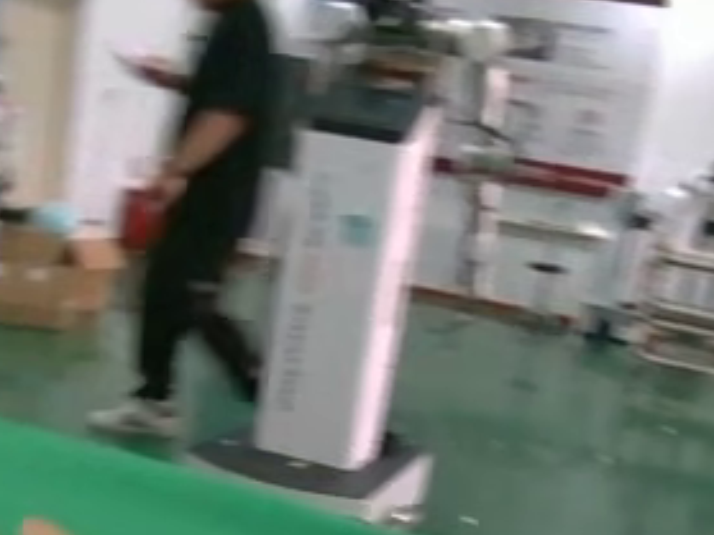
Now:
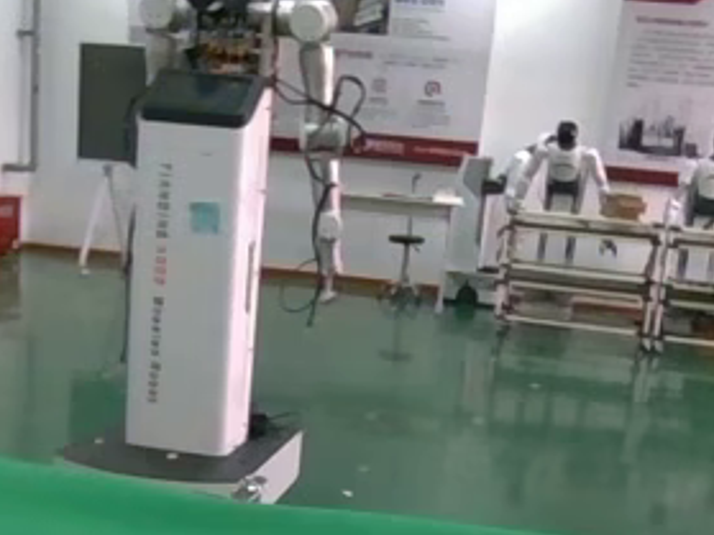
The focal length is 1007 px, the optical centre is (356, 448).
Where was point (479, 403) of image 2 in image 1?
[606, 441]
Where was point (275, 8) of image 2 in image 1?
[445, 27]
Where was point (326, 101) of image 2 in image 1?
[488, 123]
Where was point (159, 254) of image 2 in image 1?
[306, 262]
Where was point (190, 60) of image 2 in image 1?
[355, 73]
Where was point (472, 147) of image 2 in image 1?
[622, 179]
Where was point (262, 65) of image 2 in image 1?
[426, 83]
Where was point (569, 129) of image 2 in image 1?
out of view
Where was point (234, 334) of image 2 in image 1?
[373, 349]
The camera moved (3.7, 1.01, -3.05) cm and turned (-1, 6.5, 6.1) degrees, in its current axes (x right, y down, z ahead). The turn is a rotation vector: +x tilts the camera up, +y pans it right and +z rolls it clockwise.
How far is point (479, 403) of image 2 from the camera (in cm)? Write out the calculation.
Match in image 1: (606, 441)
Lens distortion: small
Without the rotation = (606, 441) rotated by (1, -6.5, -6.1) degrees = (485, 404)
Shift in x = 485 - 479 = 6 px, too small to triangulate
Estimated depth ~ 450.7 cm
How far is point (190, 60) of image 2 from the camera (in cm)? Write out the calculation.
Match in image 1: (355, 73)
Lens distortion: small
Without the rotation = (355, 73) rotated by (1, -6.5, -6.1) degrees = (198, 58)
Shift in x = 198 - 190 = 8 px, too small to triangulate
Estimated depth ~ 253.2 cm
